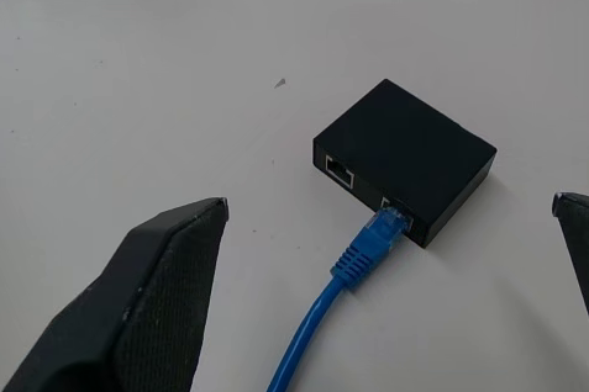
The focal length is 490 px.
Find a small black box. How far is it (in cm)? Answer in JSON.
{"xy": [392, 149], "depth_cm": 18.5}
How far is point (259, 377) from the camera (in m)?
0.14
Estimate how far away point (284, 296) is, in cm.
16.2
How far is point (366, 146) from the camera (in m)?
0.18
